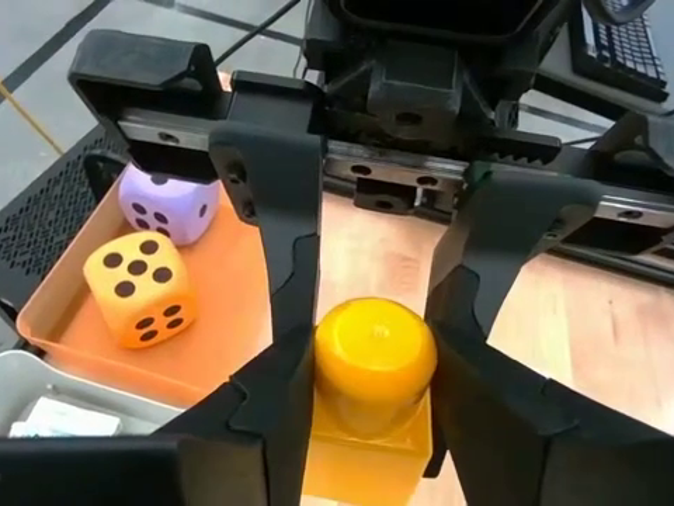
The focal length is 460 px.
1. Range to point <80, 186>?
86.0 cm
2. Point <657, 183> and point <295, 413>: distance?
12.1 cm
3. Report the depth value at point <295, 413>.
7.9 cm
4. Compute the norm of the vector from point <454, 151> to point <673, 304>.
62.4 cm
5. How far is point <673, 304> from where the picture was taken?
59.8 cm
